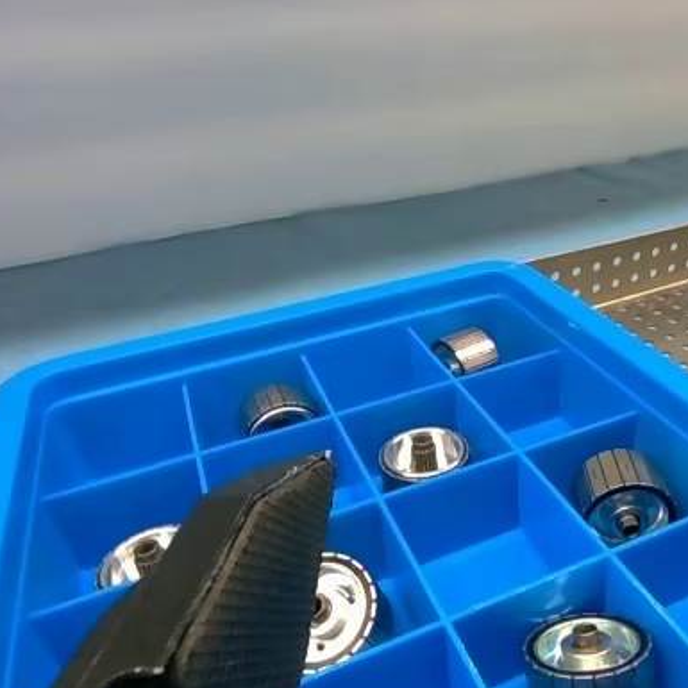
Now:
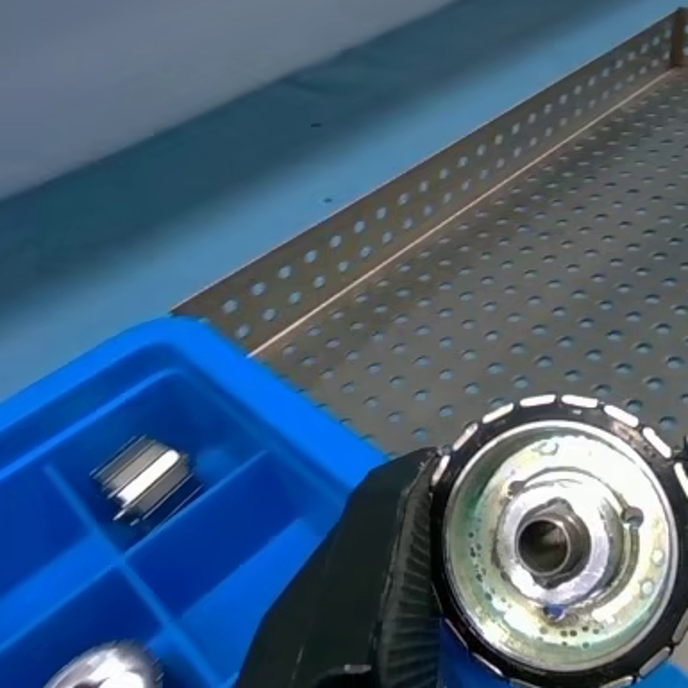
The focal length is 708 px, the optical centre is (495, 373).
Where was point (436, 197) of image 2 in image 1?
out of view
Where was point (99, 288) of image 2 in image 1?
[424, 267]
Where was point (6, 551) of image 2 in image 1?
[366, 374]
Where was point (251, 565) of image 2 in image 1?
[521, 431]
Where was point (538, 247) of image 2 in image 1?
out of view
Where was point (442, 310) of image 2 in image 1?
[686, 329]
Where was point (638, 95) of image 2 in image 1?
out of view
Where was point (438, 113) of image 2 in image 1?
out of view
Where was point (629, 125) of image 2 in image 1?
out of view
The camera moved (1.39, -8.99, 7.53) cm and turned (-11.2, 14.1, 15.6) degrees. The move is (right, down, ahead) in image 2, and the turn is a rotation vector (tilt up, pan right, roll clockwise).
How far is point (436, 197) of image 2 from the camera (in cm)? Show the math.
Same point in image 1: out of view, so can't triangulate
Depth ~ 37.3 cm
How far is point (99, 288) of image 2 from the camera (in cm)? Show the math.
Same point in image 1: (424, 267)
Lens distortion: small
With the camera's turn undone = (424, 267) rotated by (11.2, -14.1, -15.6) degrees = (183, 160)
Parallax in y = 160 - 288 = -128 px
Pixels from centre = 160 - 373 = -213 px
Depth = (focal length * move down - pixels from centre * move ahead) / parallax = (708 * (-8.99) - (-213) * 7.53) / (-128) = (-6364.92 - (-1603.89)) / (-128) = -4761.03 / (-128) = 37.2 cm
